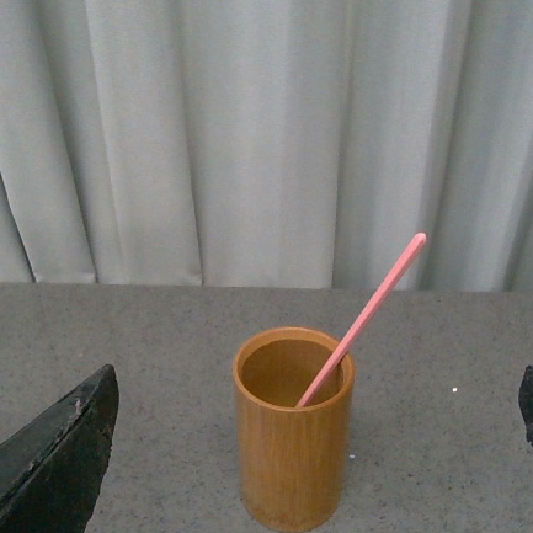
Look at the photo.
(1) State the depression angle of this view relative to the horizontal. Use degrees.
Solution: 31
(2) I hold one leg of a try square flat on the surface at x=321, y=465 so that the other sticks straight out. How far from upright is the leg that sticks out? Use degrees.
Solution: 89
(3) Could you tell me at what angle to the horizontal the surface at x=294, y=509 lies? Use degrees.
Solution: 90
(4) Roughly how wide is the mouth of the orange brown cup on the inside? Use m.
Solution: 0.075
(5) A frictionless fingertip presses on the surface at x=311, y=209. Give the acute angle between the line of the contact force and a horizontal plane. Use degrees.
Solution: 0
